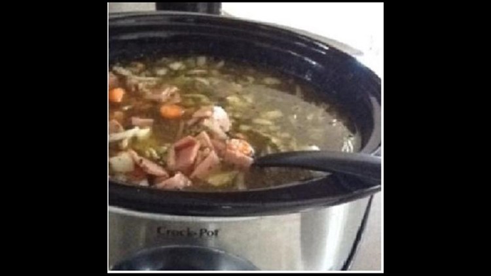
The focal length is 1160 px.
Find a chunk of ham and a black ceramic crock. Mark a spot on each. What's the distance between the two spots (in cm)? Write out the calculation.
Chunk of ham: at (148, 165), depth ≈ 112.2 cm
Black ceramic crock: at (260, 53), depth ≈ 135.2 cm
Offset across the image ≈ 16.7 cm
Depth offset = 135.2 - 112.2 = 23.0 cm
Straight-line distance = sqrt(offset across the image^2 + depth offset^2) = sqrt(16.7^2 + 23.0^2) = 28.4 cm
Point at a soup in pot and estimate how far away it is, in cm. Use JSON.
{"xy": [214, 124], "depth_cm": 122.4}
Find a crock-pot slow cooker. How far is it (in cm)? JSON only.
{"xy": [258, 212], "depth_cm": 98.0}
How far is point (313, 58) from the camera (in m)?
1.31
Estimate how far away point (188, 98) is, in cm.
131.0
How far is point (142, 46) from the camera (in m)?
1.34
